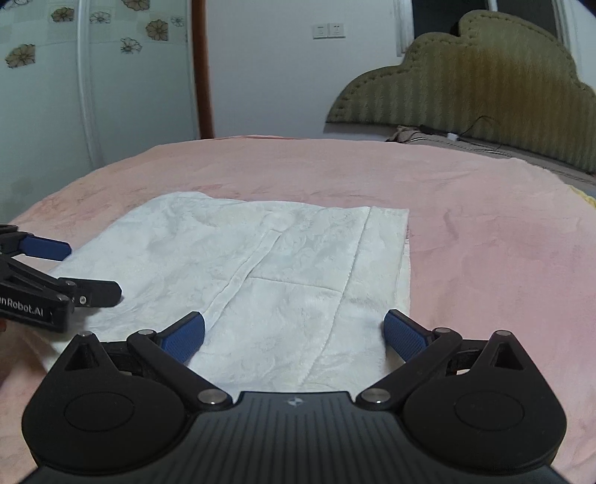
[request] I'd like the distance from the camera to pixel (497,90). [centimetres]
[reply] 97.3
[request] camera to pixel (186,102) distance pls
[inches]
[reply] 54.2
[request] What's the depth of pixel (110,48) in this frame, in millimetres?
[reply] 757
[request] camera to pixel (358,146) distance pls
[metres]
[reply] 0.620
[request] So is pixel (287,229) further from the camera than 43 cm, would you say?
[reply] No
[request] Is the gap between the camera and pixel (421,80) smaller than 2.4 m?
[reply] Yes
